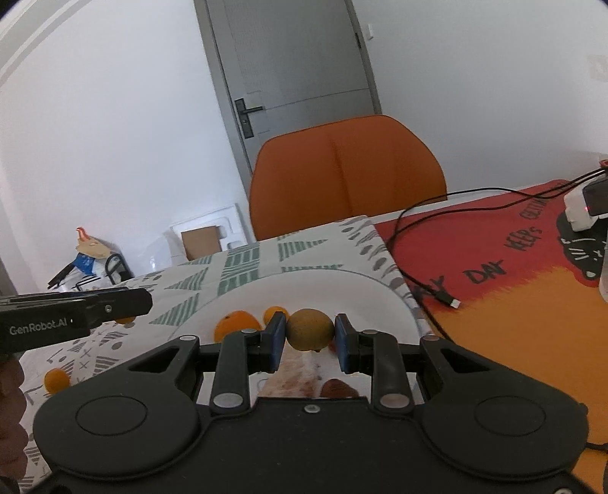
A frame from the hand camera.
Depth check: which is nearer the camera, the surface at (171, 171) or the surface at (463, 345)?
the surface at (463, 345)

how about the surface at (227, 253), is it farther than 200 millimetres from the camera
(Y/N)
Y

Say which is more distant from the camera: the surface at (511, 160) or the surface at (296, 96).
the surface at (296, 96)

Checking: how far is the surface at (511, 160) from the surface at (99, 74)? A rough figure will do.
2186 millimetres

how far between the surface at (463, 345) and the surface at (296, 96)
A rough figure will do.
1551 millimetres

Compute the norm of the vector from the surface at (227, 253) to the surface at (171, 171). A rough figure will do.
1348 millimetres

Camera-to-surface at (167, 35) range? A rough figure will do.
1148 millimetres

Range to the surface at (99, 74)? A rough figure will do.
1157 millimetres

